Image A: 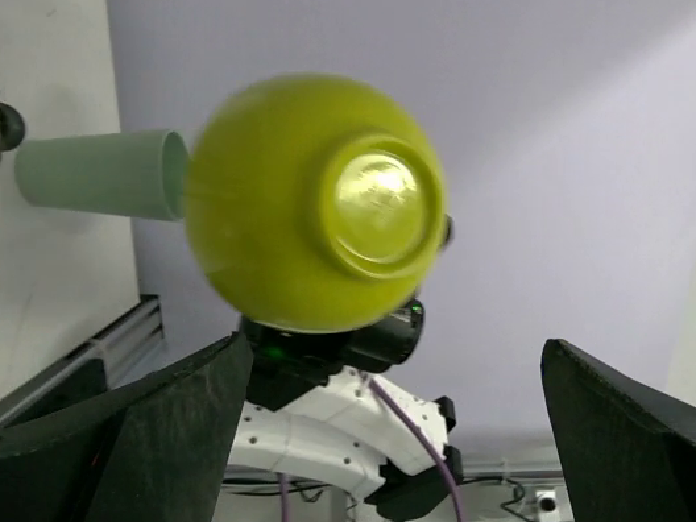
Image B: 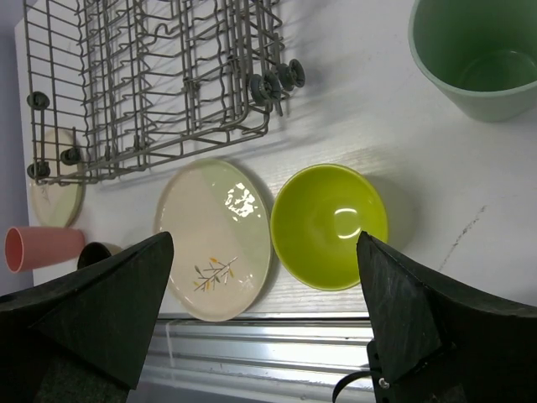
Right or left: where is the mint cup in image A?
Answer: left
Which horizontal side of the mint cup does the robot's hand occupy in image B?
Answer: left
